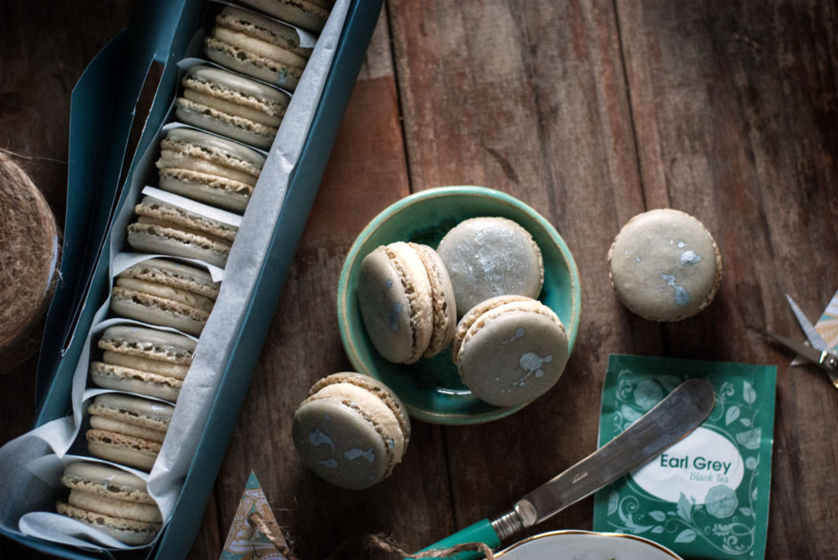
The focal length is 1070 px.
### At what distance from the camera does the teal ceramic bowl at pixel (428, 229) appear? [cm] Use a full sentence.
Judging by eye, the teal ceramic bowl at pixel (428, 229) is 41.6 centimetres from the camera.

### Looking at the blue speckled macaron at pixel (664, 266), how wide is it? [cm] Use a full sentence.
The physical width of the blue speckled macaron at pixel (664, 266) comes out to 4.4 centimetres.

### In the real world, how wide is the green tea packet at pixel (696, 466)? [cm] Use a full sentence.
The breadth of the green tea packet at pixel (696, 466) is about 7.1 centimetres.

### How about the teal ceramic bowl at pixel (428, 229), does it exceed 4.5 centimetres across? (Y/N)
Y

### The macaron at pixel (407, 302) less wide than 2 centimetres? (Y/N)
N

